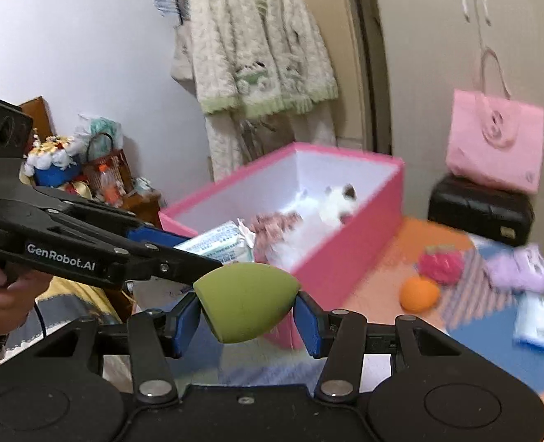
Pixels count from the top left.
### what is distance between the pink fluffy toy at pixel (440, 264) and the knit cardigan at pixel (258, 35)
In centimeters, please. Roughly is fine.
The estimated distance from the knit cardigan at pixel (258, 35) to the pink fluffy toy at pixel (440, 264) is 93 cm.

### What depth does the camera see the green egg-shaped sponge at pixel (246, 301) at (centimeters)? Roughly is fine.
The green egg-shaped sponge at pixel (246, 301) has a depth from the camera of 13 cm.

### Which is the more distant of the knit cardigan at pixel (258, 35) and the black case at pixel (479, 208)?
As for the knit cardigan at pixel (258, 35) and the black case at pixel (479, 208), the farther away is the knit cardigan.

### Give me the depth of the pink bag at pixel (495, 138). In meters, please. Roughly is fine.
From the viewpoint of this photo, the pink bag at pixel (495, 138) is 0.70 m away.

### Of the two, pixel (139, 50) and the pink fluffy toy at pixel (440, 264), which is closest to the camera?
Comparing how far pixel (139, 50) and the pink fluffy toy at pixel (440, 264) are from the camera, the nearer is the pink fluffy toy at pixel (440, 264).

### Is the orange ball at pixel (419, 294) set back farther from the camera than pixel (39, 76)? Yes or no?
No

